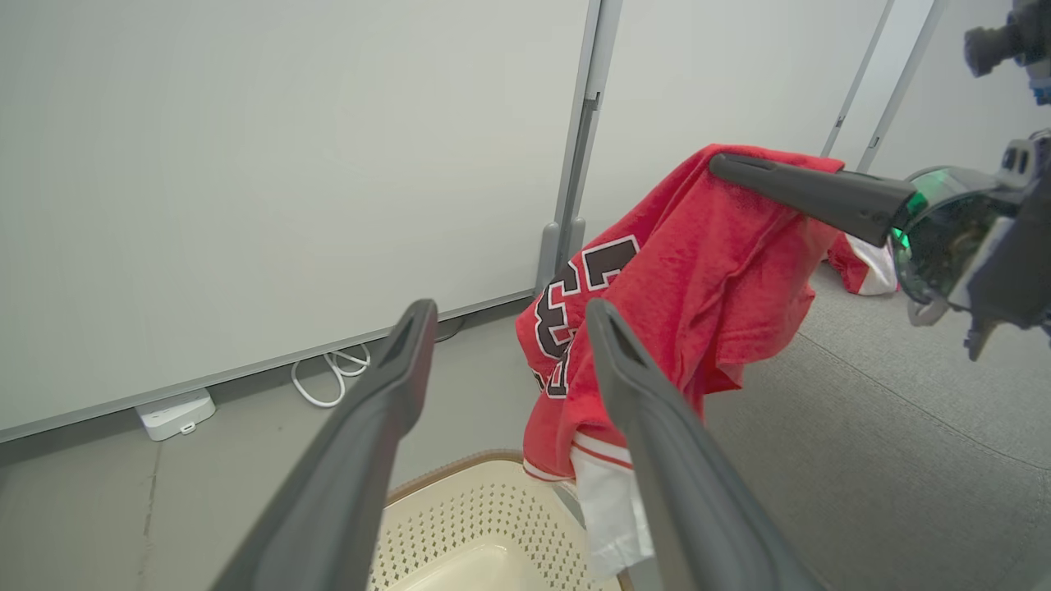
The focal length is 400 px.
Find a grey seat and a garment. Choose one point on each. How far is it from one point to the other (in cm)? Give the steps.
Grey seat: pixel (884, 436), depth: about 34.4 cm
Garment: pixel (702, 263), depth: about 19.8 cm
Difference across the image: about 27.6 cm
Depth difference = 34.4 - 19.8 = 14.6 cm
Straight-line distance = sqrt(difference across the image^2 + depth difference^2) = sqrt(27.6^2 + 14.6^2) = 31.2 cm
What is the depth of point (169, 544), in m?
0.473
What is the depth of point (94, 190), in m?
0.433
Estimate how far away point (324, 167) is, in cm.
56.1
